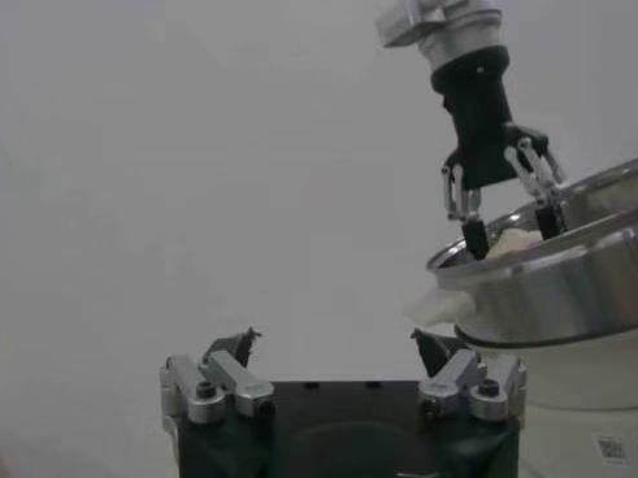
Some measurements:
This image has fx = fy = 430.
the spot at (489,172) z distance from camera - 35.7 centimeters
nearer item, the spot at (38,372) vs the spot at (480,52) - the spot at (480,52)
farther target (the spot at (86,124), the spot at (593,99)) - the spot at (593,99)
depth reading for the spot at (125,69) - 60.4 centimeters
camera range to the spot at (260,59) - 66.0 centimeters
